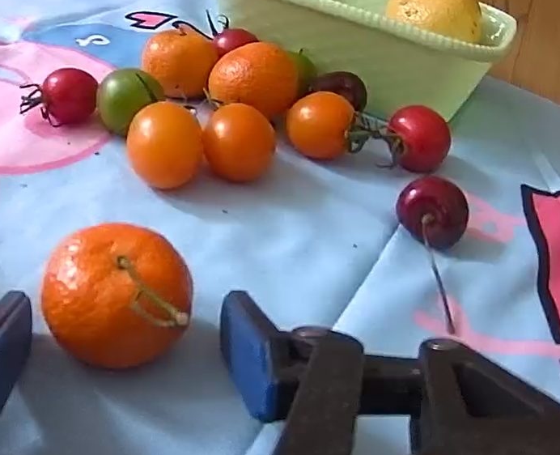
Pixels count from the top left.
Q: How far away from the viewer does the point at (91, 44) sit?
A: I'd say 12.7 in.
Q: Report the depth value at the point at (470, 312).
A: About 7.6 in.
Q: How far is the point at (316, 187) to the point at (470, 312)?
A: My estimate is 3.2 in.
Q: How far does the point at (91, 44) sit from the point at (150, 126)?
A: My estimate is 5.7 in.
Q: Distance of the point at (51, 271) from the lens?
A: 5.3 in or so.
